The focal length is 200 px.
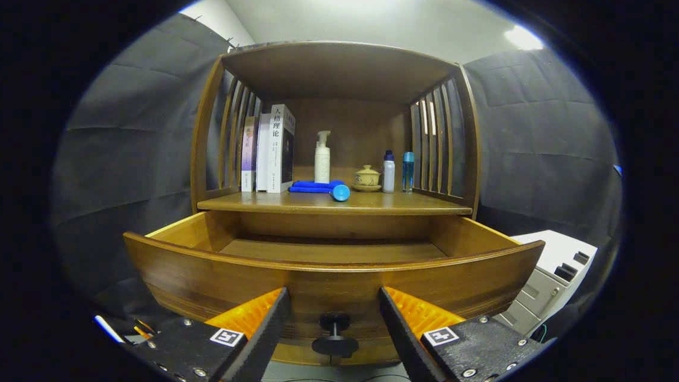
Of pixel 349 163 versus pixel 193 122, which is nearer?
pixel 349 163

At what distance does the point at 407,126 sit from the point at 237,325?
0.755 metres

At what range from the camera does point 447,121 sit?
408mm

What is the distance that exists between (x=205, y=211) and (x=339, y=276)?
0.312 meters

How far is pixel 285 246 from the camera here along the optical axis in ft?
1.346

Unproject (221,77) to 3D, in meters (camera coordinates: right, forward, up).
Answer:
(-0.253, 0.301, 0.298)

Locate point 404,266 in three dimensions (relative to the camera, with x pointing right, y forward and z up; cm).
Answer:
(5.1, 13.6, -6.6)

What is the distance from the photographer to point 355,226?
476 millimetres

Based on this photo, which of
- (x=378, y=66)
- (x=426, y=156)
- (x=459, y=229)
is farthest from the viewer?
(x=426, y=156)

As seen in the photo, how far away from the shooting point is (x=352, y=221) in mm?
475

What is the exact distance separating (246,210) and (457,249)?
408 mm

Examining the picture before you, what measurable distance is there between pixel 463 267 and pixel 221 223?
42.9cm

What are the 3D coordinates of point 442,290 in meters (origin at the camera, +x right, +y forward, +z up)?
(0.095, 0.138, -0.100)

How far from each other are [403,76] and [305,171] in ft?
1.539

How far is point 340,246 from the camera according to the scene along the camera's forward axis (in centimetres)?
42.9

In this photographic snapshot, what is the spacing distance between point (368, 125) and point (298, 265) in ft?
2.066

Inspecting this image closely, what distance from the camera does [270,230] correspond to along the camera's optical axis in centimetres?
46.9

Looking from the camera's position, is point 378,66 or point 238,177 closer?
point 378,66

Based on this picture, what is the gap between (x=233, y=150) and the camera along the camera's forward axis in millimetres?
442

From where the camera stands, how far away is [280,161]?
18.80 inches

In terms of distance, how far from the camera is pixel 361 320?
0.136 meters

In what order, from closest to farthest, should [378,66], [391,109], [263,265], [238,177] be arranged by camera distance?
[263,265], [378,66], [238,177], [391,109]

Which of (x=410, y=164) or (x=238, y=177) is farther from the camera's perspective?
(x=410, y=164)
